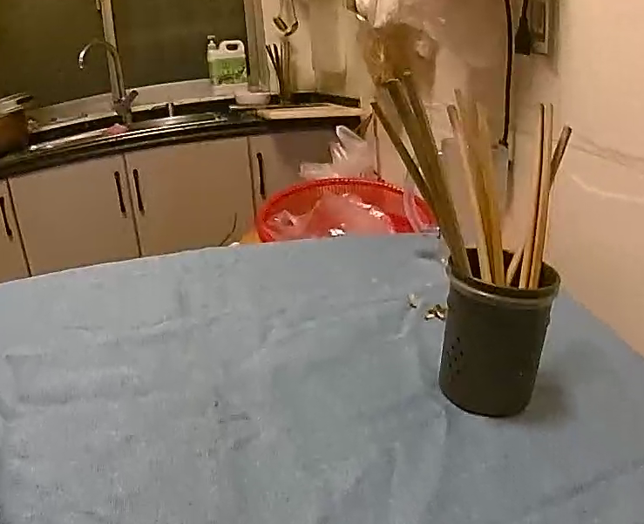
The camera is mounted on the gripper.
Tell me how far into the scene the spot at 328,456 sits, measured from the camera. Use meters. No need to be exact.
Along the camera's viewing axis, the spot at 328,456 is 0.31m out.
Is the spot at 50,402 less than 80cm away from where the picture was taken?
yes
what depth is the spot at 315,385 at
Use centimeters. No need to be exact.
The range from the camera to the spot at 315,385 is 39cm.
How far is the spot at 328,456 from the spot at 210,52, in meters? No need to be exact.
The actual distance between the spot at 328,456 and the spot at 210,52 is close to 1.94m.
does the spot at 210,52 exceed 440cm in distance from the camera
no
